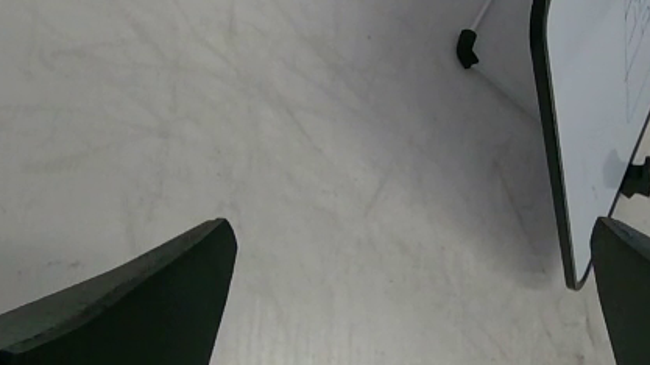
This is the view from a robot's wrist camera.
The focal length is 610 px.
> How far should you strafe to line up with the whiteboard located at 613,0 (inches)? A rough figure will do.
right 4 in
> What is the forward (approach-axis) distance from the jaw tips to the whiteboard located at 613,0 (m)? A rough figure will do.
0.17 m
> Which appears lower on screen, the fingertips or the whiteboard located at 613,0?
the fingertips
